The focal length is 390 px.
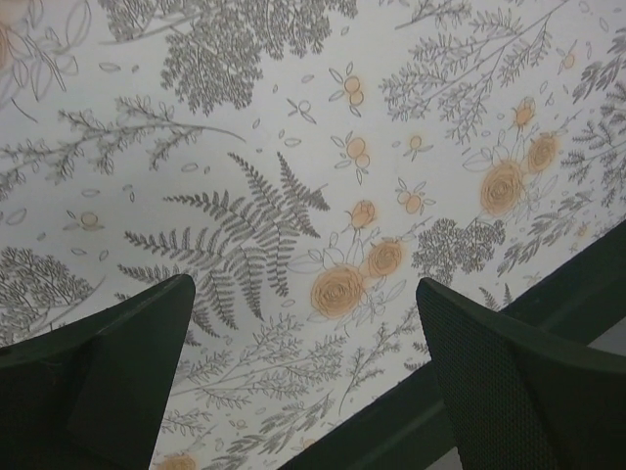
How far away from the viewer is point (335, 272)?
26.3cm

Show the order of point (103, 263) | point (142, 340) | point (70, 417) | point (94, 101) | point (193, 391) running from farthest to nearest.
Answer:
point (193, 391)
point (103, 263)
point (94, 101)
point (142, 340)
point (70, 417)

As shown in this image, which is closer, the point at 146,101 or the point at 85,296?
the point at 146,101

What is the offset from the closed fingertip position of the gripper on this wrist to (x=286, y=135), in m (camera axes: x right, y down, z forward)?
(-0.010, -0.077, 0.070)

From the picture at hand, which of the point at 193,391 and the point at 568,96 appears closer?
the point at 193,391

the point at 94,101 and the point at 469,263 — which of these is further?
the point at 469,263

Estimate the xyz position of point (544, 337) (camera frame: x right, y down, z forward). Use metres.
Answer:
(0.055, 0.023, 0.088)

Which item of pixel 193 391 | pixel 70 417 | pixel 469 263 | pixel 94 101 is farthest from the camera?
pixel 469 263

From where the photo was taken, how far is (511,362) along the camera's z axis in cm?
8.1

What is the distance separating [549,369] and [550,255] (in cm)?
31.3

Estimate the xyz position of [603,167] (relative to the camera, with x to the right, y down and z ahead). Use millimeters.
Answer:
(249, -59, 316)

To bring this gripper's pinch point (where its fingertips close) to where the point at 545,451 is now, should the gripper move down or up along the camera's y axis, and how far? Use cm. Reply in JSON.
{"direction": "down", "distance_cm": 2.2}

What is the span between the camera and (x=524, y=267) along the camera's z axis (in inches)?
12.81

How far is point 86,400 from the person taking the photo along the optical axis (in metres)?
0.080

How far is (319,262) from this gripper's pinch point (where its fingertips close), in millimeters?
107

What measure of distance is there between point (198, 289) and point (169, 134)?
9.2 cm

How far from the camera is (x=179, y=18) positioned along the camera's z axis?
0.601 feet

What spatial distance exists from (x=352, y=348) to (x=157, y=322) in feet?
0.656

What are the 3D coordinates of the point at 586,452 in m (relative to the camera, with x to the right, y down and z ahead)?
(0.046, 0.035, 0.063)

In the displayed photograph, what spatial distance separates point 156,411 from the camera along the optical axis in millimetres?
117

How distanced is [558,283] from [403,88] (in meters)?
0.247

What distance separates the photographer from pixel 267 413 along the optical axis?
286mm

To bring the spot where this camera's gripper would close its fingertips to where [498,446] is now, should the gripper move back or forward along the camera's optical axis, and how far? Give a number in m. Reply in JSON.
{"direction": "back", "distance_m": 0.063}

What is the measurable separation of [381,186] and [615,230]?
258 millimetres

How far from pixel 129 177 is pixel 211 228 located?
0.052 metres

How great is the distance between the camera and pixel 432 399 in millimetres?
345

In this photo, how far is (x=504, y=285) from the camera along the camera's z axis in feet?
1.063
